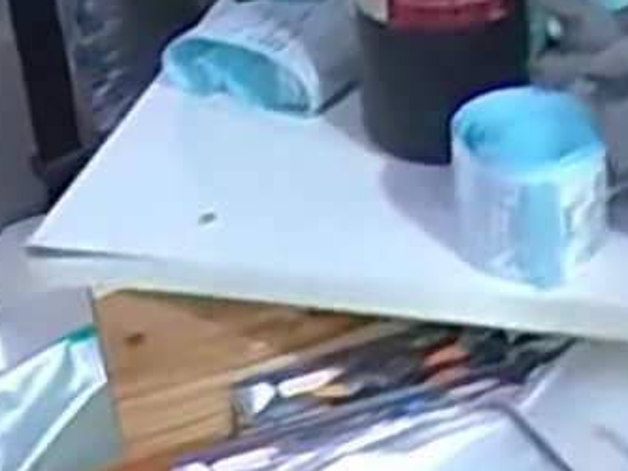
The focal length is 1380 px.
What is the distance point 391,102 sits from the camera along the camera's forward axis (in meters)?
0.66

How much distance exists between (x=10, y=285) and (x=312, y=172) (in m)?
0.50

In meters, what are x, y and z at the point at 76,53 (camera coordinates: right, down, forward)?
(-0.319, -0.244, 1.846)

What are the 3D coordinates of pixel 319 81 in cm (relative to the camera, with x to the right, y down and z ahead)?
(0.3, -7.8, 69.4)

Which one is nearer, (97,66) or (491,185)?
(491,185)

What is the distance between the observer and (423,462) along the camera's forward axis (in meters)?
0.58

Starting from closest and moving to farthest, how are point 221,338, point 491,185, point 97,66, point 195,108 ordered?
1. point 491,185
2. point 221,338
3. point 195,108
4. point 97,66

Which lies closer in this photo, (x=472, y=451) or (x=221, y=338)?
(x=472, y=451)

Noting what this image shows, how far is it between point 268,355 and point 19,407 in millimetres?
287

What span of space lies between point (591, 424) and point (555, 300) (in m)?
0.06

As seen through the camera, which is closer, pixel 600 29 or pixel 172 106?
pixel 600 29

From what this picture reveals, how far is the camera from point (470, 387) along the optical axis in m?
0.68

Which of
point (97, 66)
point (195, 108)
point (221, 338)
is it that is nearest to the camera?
point (221, 338)

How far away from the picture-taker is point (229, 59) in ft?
2.34

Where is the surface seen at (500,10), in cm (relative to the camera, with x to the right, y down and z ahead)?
(8.4, -10.1, 61.7)

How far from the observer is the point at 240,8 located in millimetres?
744

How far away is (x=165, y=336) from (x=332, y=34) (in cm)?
17.8

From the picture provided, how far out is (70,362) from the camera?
0.89 m

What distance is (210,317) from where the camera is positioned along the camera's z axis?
644mm

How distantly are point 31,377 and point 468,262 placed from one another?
1.400ft

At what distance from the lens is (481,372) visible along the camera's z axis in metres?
0.68

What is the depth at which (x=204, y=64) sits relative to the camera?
2.353ft

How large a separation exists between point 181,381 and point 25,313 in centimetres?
46.6
